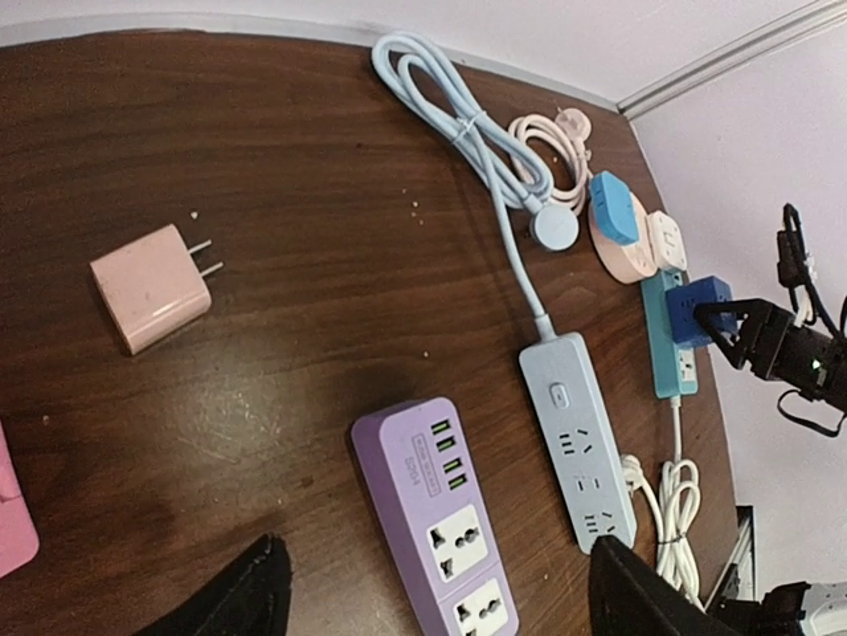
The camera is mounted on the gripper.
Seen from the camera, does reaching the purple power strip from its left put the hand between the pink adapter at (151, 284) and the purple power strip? Yes.
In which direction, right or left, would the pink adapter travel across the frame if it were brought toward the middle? Right.
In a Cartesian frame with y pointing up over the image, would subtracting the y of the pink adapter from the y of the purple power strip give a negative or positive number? Negative.
